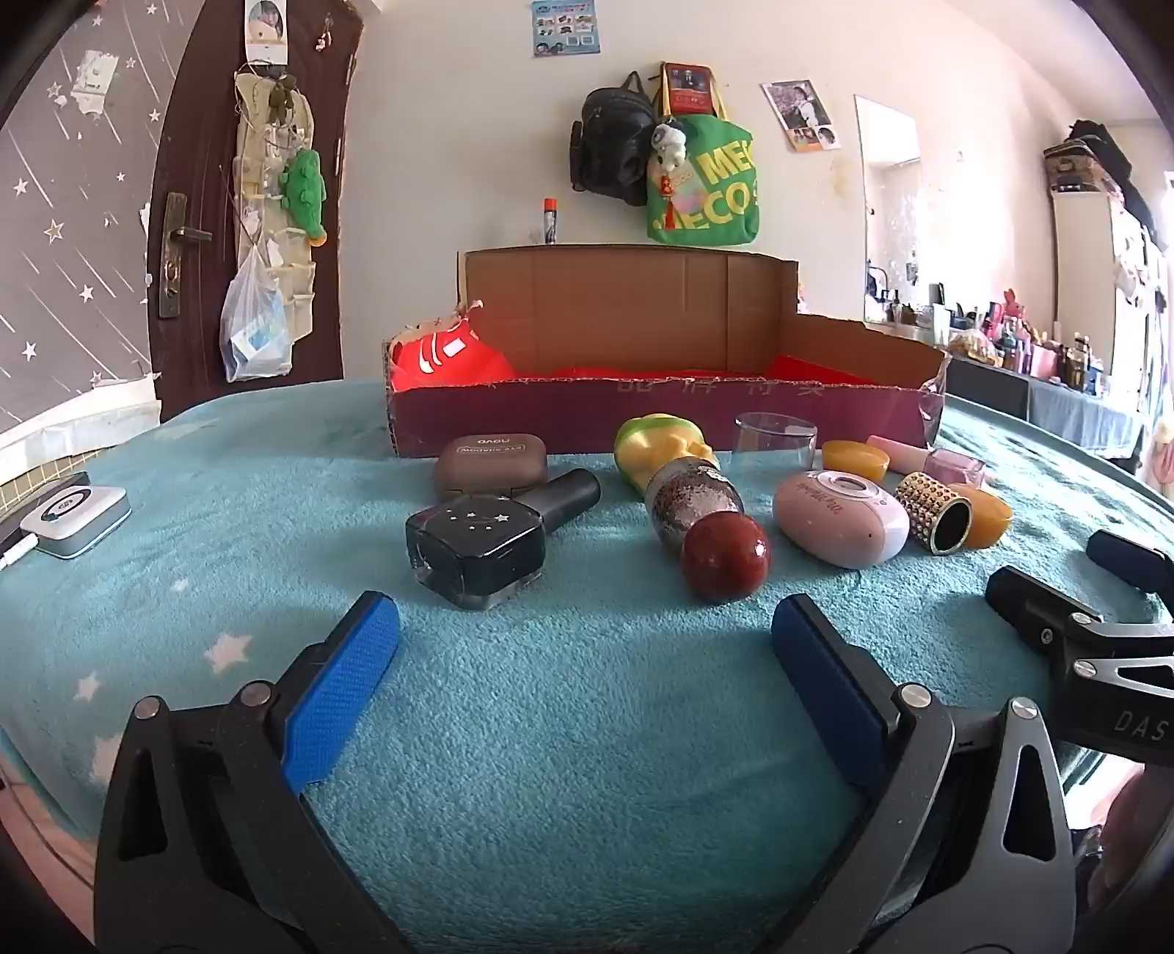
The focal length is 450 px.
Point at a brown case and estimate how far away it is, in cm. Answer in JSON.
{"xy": [507, 465], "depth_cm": 18.2}
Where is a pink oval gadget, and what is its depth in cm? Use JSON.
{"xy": [841, 518], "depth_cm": 12.8}
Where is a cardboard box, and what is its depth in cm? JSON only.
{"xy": [687, 316], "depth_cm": 46.3}
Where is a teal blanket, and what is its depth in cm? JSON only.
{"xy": [593, 763], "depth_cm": 7.3}
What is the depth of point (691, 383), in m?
0.219
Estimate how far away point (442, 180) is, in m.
1.133
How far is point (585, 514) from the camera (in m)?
0.174
